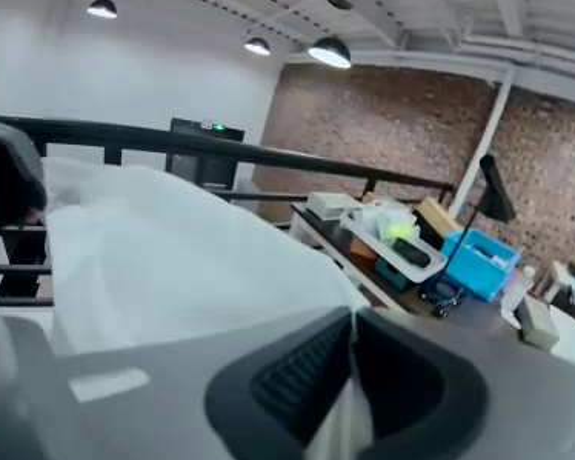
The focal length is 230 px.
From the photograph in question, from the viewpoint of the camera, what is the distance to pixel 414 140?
2.62 m

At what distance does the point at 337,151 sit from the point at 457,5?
2872 mm

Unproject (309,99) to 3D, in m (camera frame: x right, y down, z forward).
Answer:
(0.373, -2.811, 4.518)

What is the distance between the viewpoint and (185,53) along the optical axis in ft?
14.06

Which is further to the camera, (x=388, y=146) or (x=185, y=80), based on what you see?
(x=185, y=80)

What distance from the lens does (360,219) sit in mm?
808

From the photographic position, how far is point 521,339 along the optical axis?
485 mm

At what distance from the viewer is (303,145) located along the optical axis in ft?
15.51

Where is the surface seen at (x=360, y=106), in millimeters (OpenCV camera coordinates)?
(1142, -2051, 3354)

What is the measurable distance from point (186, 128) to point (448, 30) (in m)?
5.95

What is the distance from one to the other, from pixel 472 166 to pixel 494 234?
0.81 meters

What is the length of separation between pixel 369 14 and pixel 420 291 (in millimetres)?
3340

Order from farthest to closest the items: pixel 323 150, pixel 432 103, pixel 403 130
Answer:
pixel 323 150
pixel 403 130
pixel 432 103

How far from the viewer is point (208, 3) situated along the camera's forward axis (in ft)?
12.33

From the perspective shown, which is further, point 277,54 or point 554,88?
point 277,54

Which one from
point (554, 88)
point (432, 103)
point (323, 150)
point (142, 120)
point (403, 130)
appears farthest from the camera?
point (142, 120)

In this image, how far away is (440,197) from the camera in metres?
2.22

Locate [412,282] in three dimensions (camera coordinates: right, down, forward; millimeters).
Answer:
(404, 186, 688)

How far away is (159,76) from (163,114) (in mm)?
868

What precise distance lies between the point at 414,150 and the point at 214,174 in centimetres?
560.7

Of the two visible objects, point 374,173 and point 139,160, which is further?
point 139,160

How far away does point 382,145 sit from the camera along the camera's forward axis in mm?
3072

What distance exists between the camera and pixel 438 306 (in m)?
0.60
